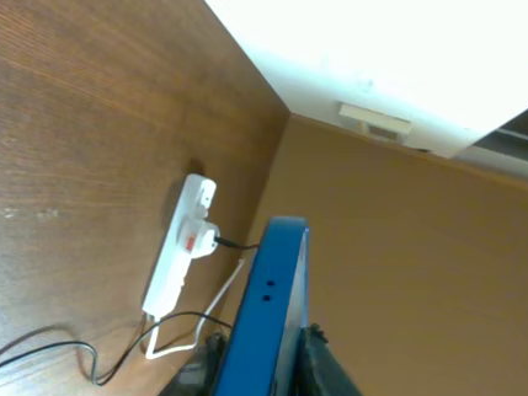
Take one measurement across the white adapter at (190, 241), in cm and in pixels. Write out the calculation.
Physical size ≈ 21.0 cm
Edge pixels: (164, 315), (212, 181)
Size in pixels = sqrt((212 - 164)^2 + (315 - 181)^2) = 142 px
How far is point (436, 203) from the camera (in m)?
0.824
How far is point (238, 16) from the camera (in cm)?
46.1
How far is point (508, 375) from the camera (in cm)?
76.7
